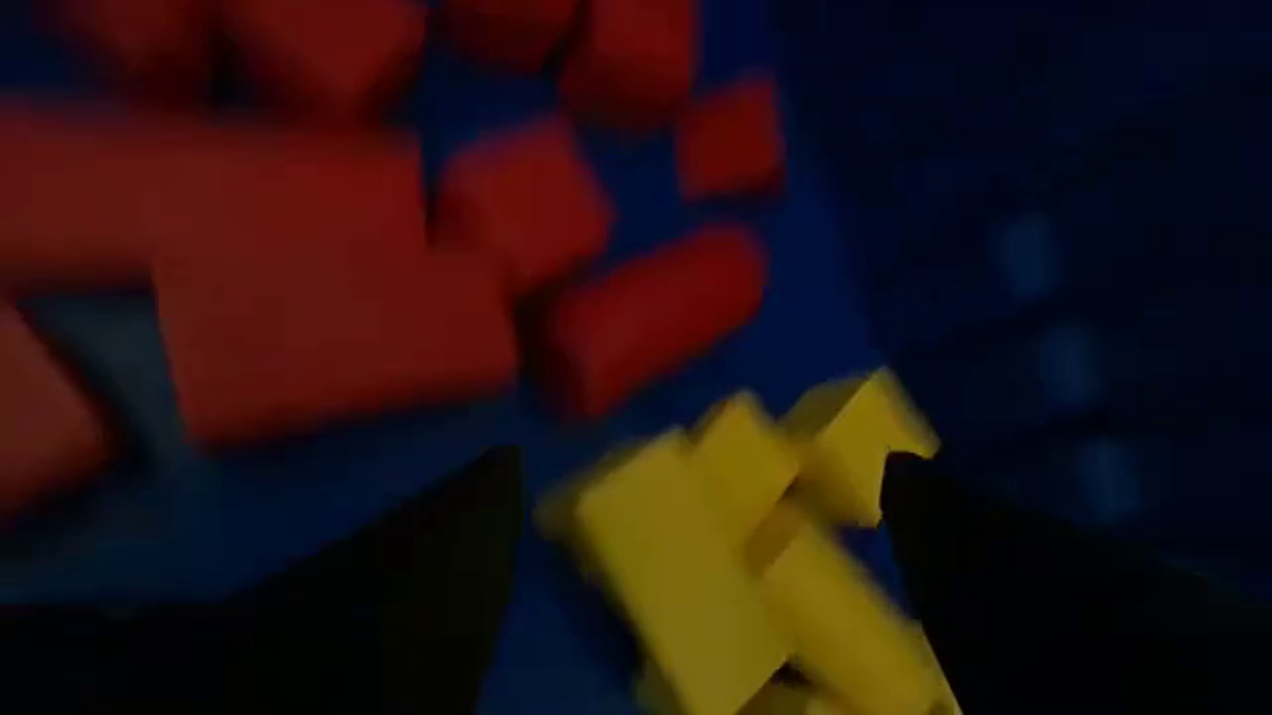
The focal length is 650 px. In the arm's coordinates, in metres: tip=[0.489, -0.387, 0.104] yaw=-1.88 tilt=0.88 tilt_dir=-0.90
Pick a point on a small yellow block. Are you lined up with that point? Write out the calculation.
Small yellow block: at (664, 559)
Where the gripper would land if it went straight down: (596, 492)
Error right in the image ≈ 0.017 m
Error up in the image ≈ -0.013 m
Image right, in the arm's axes = (cos(yaw), sin(yaw)) = (cos(-1.88), sin(-1.88)) = (-0.304, -0.953)
Image up, in the arm's axes = (-sin(yaw), cos(yaw)) = (0.953, -0.304)
Move = error right × image right + error up × image up = 0.017 × (-0.304, -0.953) + (-0.013) × (0.953, -0.304) = (-0.018, -0.012) m
New position = tip + move = (0.489, -0.387) + (-0.018, -0.012) = (0.471, -0.399) m
Distance to move = √((-0.018)² + (-0.012)²) = 0.022 m
Lined up (within 0.02 m)? 0.022 ≥ 0.02, so no
